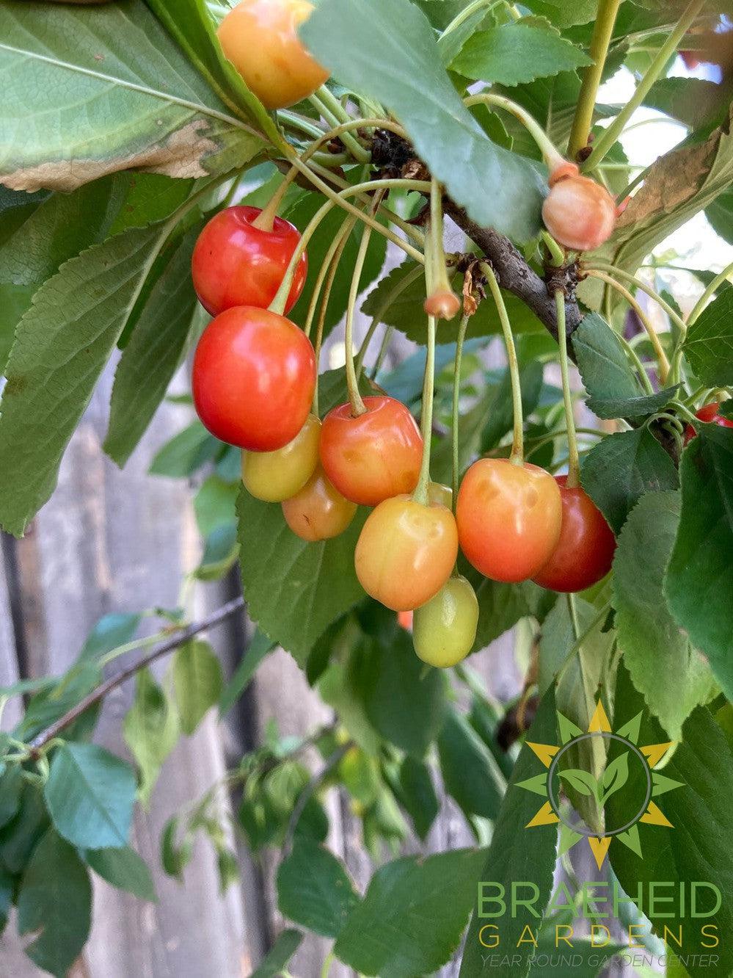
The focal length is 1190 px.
Q: how far away is the green leaf near (x=654, y=615) from the camera in this shot
Give it in m.
A: Roughly 0.164 meters.
Q: How far into the scene is the red cherry near (x=253, y=379), counting from the camera? Give it in m.
A: It's 0.163 meters away.
Q: The cherry stem near (x=350, y=320) — depth? Give it in m.
A: 0.175 meters.
Q: how far apart the cherry stem near (x=350, y=320) and the green leaf near (x=654, y=615)
Give it in m.
A: The distance is about 0.061 meters.
Q: Is it the case that the surface at (x=66, y=95) lies farther from the camera than the surface at (x=636, y=725)? Reply YES or NO.
A: NO
Q: Depth to the green unripe cherry near (x=447, y=624), please. Give it in m.
A: It's 0.175 meters away.
Q: Can you estimate how far the red cherry near (x=253, y=379) is from the green unripe cherry near (x=447, y=624)? Give it in m.
A: About 0.046 meters.
